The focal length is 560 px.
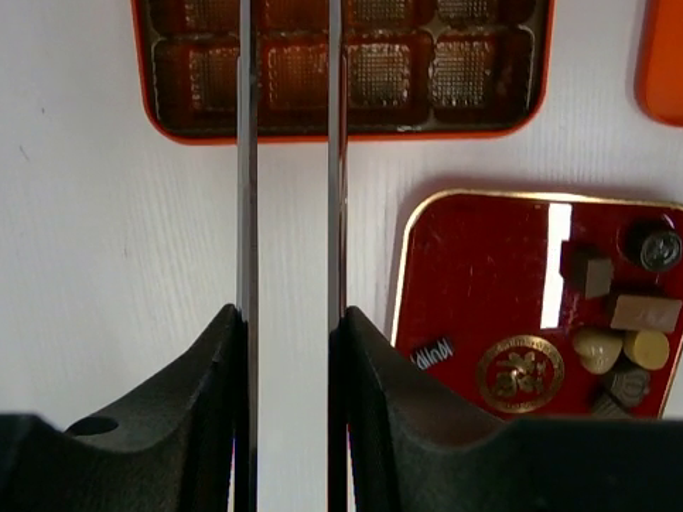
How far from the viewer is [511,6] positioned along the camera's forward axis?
266mm

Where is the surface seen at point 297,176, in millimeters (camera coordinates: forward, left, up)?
(318, 26, 46)

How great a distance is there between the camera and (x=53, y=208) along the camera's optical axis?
1.063 ft

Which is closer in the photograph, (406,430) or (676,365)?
(406,430)

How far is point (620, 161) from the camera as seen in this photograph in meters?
0.32

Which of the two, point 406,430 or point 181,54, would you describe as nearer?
point 406,430

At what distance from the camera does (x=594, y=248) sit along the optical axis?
1.071 ft

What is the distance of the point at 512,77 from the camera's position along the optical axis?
269mm

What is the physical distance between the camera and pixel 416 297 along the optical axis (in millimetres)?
338

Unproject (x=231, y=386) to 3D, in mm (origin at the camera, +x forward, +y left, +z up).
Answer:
(97, 19, -23)

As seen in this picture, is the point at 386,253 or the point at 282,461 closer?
the point at 386,253

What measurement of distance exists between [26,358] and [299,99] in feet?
0.82

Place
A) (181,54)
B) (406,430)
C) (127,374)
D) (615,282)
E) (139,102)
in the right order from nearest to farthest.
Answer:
(406,430)
(181,54)
(139,102)
(615,282)
(127,374)

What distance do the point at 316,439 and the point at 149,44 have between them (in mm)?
266

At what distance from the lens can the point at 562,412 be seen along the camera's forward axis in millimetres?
365

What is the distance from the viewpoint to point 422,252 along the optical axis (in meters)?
0.33

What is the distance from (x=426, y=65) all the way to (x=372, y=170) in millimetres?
63

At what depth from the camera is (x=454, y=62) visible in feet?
0.95

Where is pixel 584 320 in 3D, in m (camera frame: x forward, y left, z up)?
(0.343, -0.146, -0.039)

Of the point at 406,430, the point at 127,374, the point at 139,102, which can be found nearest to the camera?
the point at 406,430

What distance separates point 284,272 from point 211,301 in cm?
5.1

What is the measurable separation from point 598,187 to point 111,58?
281 millimetres

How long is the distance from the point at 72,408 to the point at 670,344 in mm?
382
